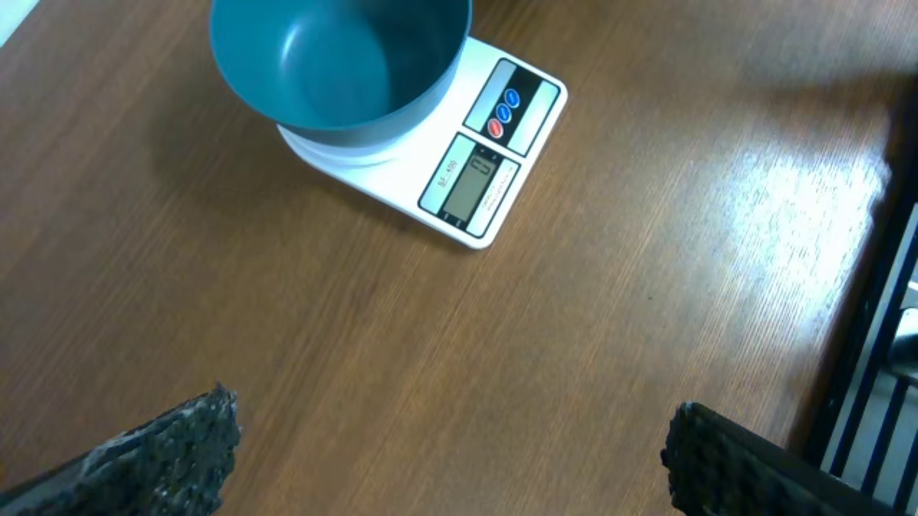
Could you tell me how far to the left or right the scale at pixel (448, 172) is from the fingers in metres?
Left by 0.009 meters.
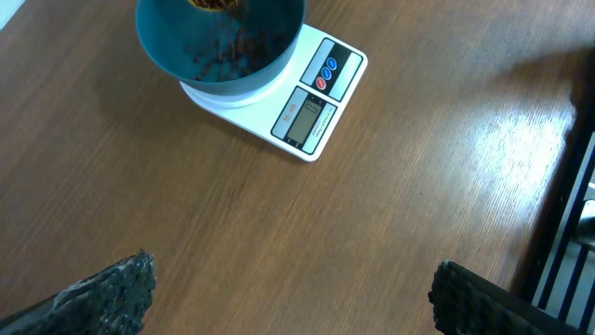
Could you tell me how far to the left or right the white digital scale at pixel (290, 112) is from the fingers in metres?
Left by 0.009 meters.
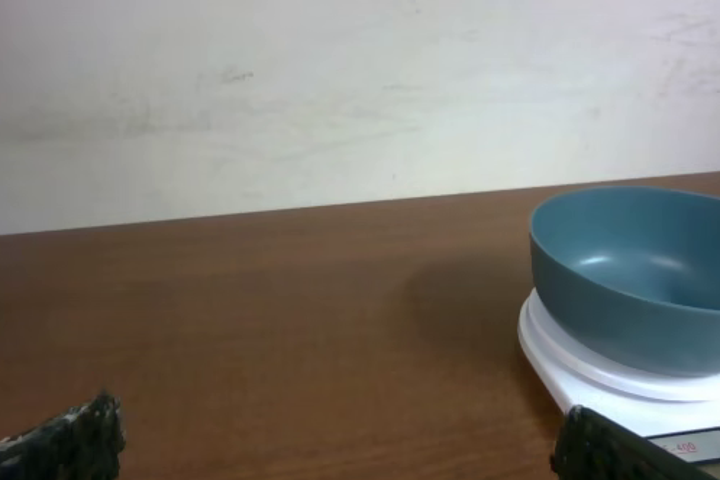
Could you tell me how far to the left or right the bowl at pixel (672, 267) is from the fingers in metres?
Right by 0.253 meters.
